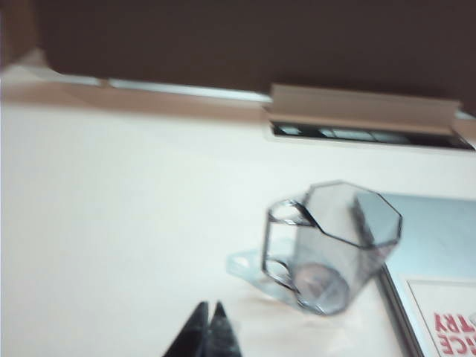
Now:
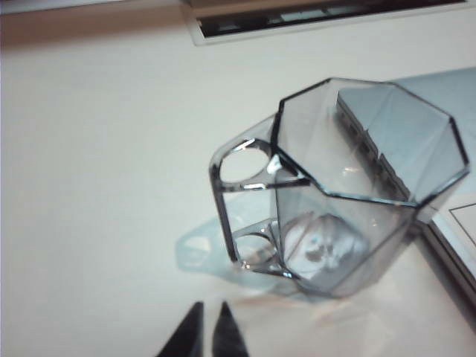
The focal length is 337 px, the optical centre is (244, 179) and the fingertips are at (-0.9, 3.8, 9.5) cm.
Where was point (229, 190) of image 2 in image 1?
[275, 223]
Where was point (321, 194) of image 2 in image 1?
[319, 231]
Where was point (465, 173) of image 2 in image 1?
[396, 241]
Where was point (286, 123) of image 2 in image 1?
[314, 199]
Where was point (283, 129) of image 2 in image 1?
[311, 201]
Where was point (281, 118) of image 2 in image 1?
[311, 196]
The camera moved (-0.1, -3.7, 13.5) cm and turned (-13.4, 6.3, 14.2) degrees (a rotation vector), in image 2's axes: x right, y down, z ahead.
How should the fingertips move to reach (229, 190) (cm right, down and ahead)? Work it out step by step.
Same point in image 1: (275, 223)
Lens distortion: small
With the camera's turn undone = (275, 223) rotated by (13.4, -6.3, -14.2) degrees = (238, 140)
Disparity in y = 140 - 190 = -50 px
Pixels from centre = 140 - 179 = -39 px
Depth = (focal length * move down - pixels from centre * move ahead) / disparity = (337 * (-3.7) - (-39) * 13.5) / (-50) = (-1246.9 - (-526.5)) / (-50) = -720.4 / (-50) = 14.4 cm
Right of the camera = (x - centre x) * depth / focal length = (229 - 244) * 14.4 / 337 = -0.6 cm
Down from the camera = (y - centre y) * depth / focal length = (190 - 179) * 14.4 / 337 = 0.5 cm
Offset = (right, down, depth) - fingertips = (-0.6, 0.5, 14.4) - (-0.9, 3.8, 9.5) = (0.3, -3.3, 4.9) cm
Would the fingertips close on that exact spot? no
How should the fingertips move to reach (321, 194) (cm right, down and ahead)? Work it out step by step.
Same point in image 1: (319, 231)
Lens distortion: small
With the camera's turn undone = (319, 231) rotated by (13.4, -6.3, -14.2) degrees = (281, 137)
Disparity in y = 137 - 194 = -57 px
Pixels from centre = 137 - 179 = -42 px
Depth = (focal length * move down - pixels from centre * move ahead) / disparity = (337 * (-3.7) - (-42) * 13.5) / (-57) = (-1246.9 - (-567)) / (-57) = -679.9 / (-57) = 11.9 cm
Right of the camera = (x - centre x) * depth / focal length = (321 - 244) * 11.9 / 337 = 2.7 cm
Down from the camera = (y - centre y) * depth / focal length = (194 - 179) * 11.9 / 337 = 0.5 cm
Offset = (right, down, depth) - fingertips = (2.7, 0.5, 11.9) - (-0.9, 3.8, 9.5) = (3.6, -3.3, 2.4) cm
Would the fingertips close on that exact spot? no
